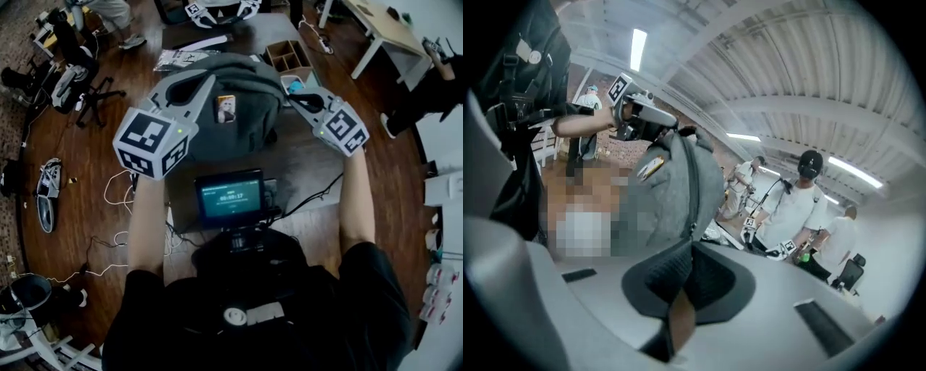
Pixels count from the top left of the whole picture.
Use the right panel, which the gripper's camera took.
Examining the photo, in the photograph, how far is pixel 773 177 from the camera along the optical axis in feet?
14.40

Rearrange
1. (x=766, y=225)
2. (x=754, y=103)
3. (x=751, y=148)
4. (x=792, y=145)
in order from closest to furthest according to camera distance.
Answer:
1. (x=766, y=225)
2. (x=754, y=103)
3. (x=792, y=145)
4. (x=751, y=148)

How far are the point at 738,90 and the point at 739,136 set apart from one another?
128.6 centimetres

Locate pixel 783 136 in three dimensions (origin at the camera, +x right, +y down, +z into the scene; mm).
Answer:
(2493, -1348, 2379)

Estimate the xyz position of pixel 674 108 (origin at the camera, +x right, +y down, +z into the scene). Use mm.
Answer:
(-597, -2473, 3072)

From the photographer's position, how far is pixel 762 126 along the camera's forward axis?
8.508 feet

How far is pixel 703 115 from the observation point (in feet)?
10.79

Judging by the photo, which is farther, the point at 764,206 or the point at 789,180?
the point at 764,206

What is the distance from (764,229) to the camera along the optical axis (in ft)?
2.76

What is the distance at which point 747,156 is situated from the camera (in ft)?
15.69

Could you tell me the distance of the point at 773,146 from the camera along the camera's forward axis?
2793 millimetres

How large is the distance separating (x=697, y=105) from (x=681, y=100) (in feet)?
1.89

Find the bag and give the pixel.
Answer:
(673, 188)

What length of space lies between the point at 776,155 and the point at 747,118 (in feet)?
6.46

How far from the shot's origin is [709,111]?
294.4 cm

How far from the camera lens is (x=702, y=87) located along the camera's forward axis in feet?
7.46

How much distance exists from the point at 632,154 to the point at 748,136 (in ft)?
11.32

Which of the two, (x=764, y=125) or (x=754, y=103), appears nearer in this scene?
(x=754, y=103)
